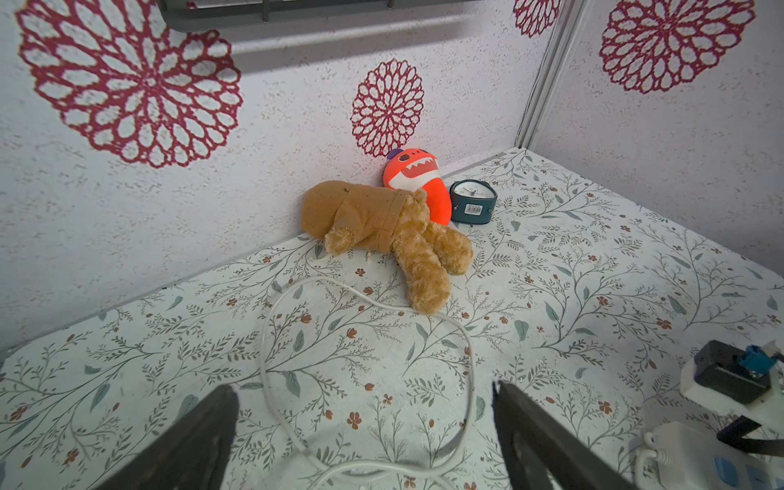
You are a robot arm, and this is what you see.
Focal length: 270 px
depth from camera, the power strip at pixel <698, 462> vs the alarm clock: closer
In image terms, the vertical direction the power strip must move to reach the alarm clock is up.
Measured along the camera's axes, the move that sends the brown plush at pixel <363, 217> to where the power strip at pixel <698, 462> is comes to 331 mm to the right, 235 mm down and 164 mm back.
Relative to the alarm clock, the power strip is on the right in the image.
